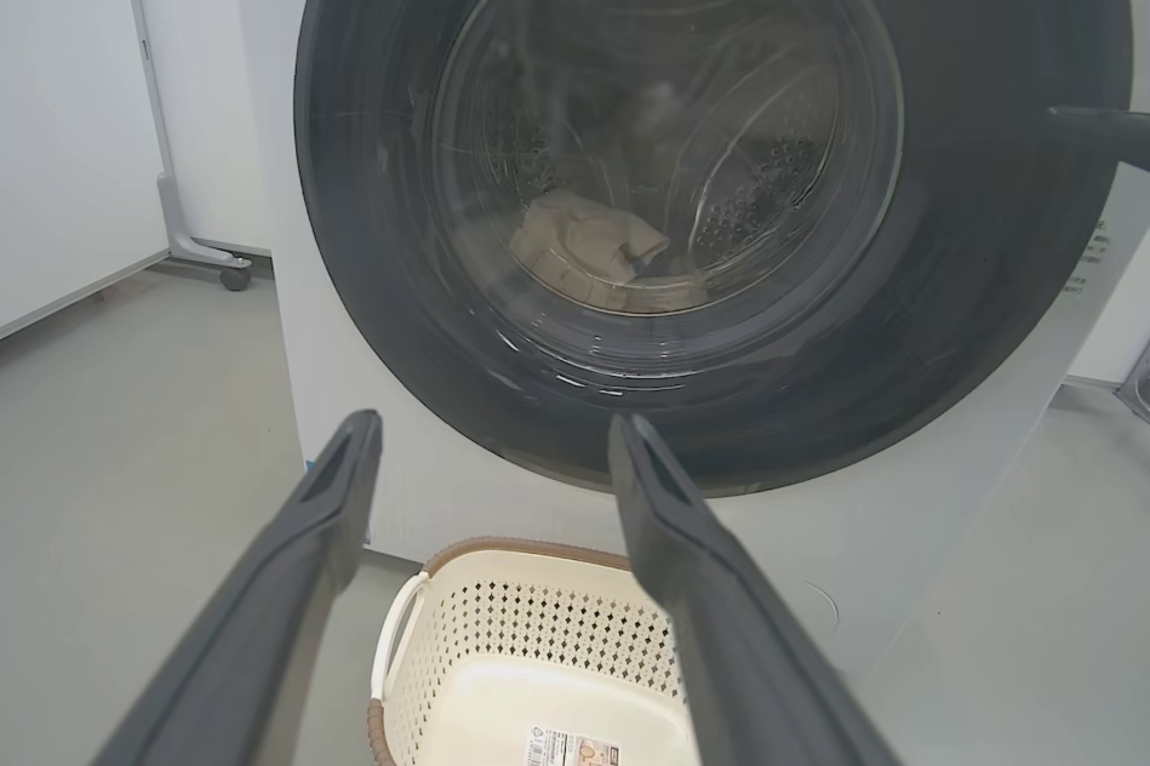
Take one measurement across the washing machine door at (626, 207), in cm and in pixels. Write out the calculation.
Physical size ~ 46.7 cm
Endpoints: (304, 207), (1100, 207)
Apparent size = 1100 - 304 = 796 px
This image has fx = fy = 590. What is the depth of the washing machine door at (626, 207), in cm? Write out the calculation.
Distance = focal length * physical size / apparent size = 590 * 46.7 / 796 = 34.6 cm
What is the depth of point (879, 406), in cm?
38.2
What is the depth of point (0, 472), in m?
0.804
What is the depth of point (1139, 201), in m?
0.318
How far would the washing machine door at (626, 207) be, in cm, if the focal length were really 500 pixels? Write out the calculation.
Distance = focal length * physical size / apparent size = 500 * 46.7 / 796 = 29.3 cm
